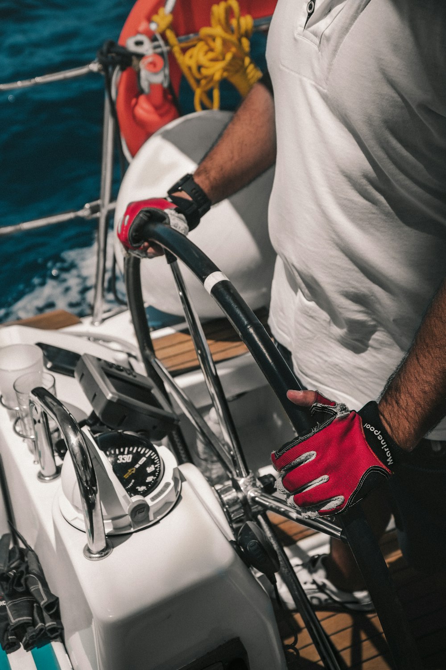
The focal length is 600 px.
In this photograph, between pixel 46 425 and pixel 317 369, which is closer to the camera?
pixel 46 425

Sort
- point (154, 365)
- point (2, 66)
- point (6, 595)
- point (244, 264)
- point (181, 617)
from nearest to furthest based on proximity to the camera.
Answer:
point (181, 617) < point (6, 595) < point (154, 365) < point (244, 264) < point (2, 66)

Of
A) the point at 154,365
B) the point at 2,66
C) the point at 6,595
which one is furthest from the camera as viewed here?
the point at 2,66

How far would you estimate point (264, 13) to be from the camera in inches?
88.8

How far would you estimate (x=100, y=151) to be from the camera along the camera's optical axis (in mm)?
4547

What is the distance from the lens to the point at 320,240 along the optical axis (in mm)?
949

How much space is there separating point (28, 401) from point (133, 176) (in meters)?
0.89

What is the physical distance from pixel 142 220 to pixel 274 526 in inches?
34.6

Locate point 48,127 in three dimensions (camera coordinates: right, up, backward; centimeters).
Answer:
(-135, 161, -468)

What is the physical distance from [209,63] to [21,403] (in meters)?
1.39

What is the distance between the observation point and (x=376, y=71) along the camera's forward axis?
764mm

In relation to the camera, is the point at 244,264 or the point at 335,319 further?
the point at 244,264

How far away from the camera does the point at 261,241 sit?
1638 millimetres

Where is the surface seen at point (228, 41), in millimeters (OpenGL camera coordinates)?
(16, 937, -1931)

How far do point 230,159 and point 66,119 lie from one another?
3994 mm

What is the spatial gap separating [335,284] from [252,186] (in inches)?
27.3

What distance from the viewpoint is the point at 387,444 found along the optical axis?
678 millimetres

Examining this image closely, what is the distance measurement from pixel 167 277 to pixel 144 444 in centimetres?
83

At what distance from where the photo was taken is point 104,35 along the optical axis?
5.78 m

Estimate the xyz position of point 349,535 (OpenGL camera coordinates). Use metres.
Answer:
(0.13, -0.20, -0.60)

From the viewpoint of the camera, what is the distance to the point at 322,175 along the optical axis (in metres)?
0.90

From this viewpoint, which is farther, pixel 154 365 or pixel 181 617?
pixel 154 365

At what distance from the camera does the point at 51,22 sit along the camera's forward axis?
589 centimetres
